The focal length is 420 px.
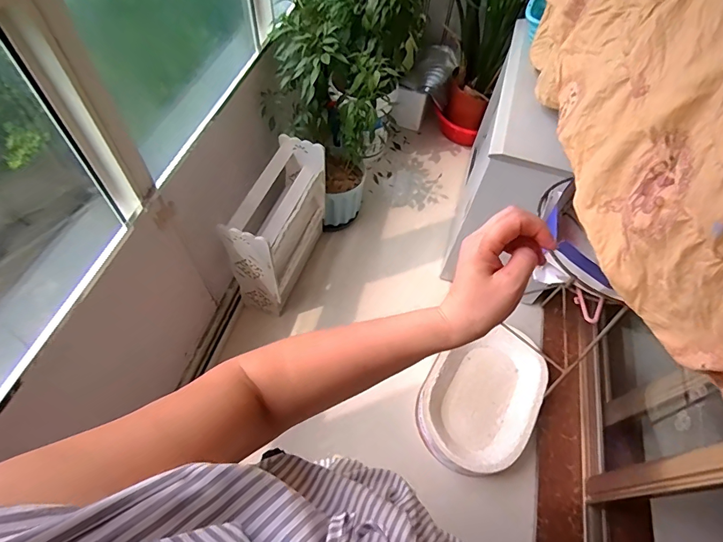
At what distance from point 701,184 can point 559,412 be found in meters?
1.203

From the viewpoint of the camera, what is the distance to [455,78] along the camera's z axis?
79.70 inches

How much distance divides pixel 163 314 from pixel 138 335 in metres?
0.117

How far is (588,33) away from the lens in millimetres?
807

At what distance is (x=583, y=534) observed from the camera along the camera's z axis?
4.310ft

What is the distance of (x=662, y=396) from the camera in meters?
1.219

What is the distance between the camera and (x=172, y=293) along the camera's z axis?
1420 mm

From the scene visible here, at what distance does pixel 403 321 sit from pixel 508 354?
1317 millimetres

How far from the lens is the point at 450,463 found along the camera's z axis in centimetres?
134.1

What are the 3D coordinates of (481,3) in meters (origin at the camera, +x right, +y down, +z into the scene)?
(0.502, -1.122, 1.768)

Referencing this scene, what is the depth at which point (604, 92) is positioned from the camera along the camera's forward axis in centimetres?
73.7

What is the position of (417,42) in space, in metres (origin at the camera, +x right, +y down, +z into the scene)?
(0.223, -0.913, 1.681)

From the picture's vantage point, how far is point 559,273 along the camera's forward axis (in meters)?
0.974

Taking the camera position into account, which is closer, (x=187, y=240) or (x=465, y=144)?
(x=187, y=240)

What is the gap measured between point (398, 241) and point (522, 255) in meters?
1.493

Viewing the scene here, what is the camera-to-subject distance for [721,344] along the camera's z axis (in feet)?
1.993

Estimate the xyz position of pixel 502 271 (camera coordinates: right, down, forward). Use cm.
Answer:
(11.8, 0.1, 35.5)

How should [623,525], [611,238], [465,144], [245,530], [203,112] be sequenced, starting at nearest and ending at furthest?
[245,530] < [611,238] < [203,112] < [623,525] < [465,144]

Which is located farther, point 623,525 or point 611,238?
point 623,525

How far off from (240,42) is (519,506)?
5.742 ft

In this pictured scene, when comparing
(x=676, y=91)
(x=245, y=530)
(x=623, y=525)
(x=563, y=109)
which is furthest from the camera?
(x=623, y=525)

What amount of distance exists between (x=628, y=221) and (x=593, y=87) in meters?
0.266

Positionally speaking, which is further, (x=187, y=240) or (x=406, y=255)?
(x=406, y=255)
